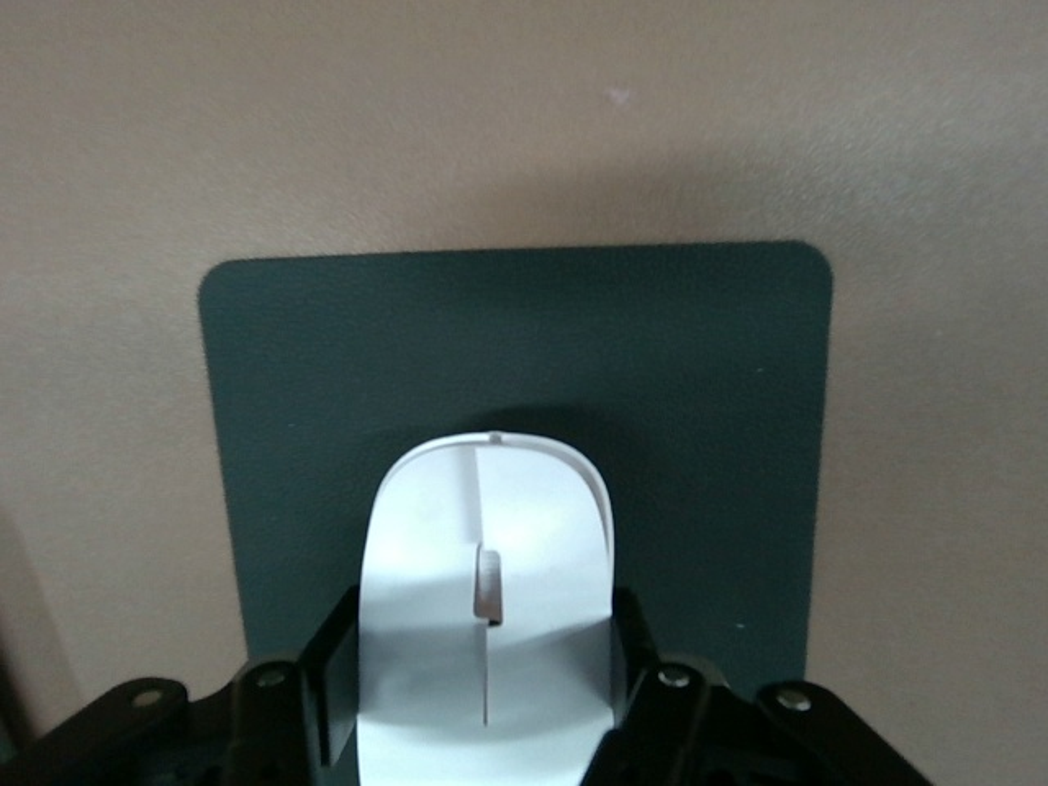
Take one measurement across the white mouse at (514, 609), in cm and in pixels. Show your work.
True size ≈ 5.4 cm
Edges: (359, 609), (611, 609)
Apparent size = 611 - 359 = 252 px
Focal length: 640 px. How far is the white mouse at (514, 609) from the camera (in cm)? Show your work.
Distance = focal length * true size / apparent size = 640 * 5.4 / 252 = 13.7 cm
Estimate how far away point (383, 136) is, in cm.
15.5
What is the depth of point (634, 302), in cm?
16.3
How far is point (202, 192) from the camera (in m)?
0.158
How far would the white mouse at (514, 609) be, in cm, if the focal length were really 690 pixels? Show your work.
Distance = focal length * true size / apparent size = 690 * 5.4 / 252 = 14.8 cm
